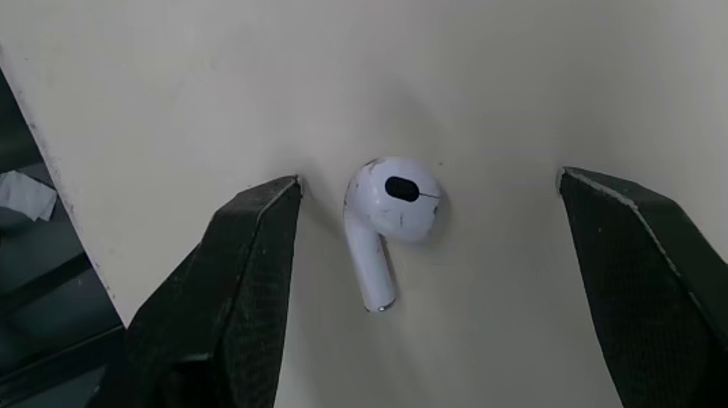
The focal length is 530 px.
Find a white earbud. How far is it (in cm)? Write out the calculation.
Position in the image: (392, 196)
Endpoints: (356, 271), (413, 162)
Size in the image = √((413 - 356)² + (271 - 162)²) = 123 px
True size ≈ 2.4 cm
Distance = focal length × true size / size in the image = 530 × 2.4 / 123 = 10.3 cm
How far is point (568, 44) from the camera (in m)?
0.101
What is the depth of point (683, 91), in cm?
10.2
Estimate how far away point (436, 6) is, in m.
0.100
